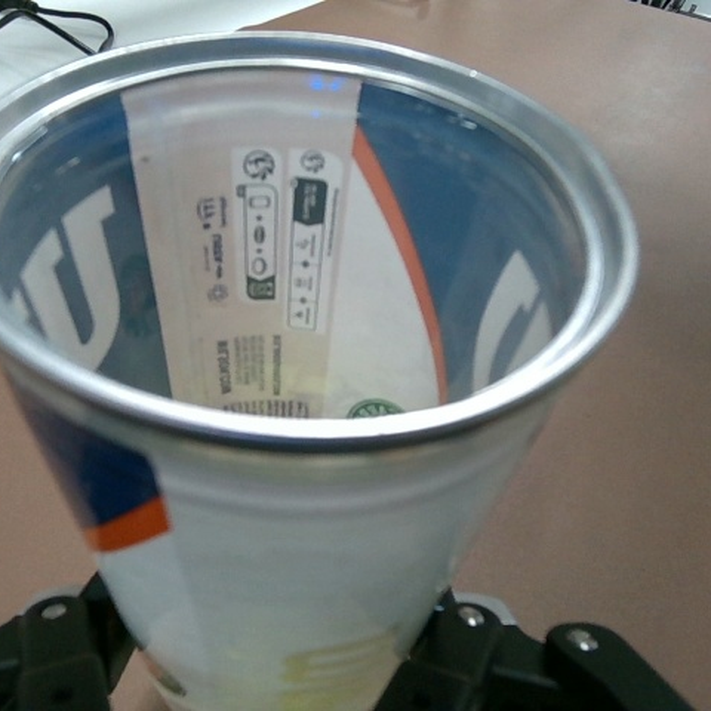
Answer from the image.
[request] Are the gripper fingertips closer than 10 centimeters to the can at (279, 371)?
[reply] yes
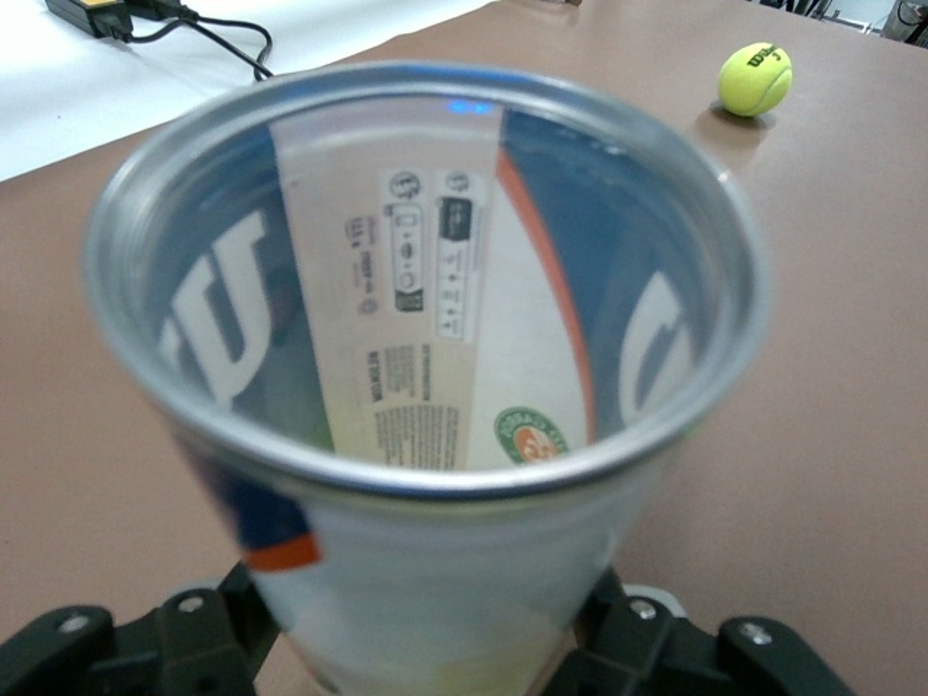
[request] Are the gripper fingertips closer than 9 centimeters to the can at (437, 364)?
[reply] yes
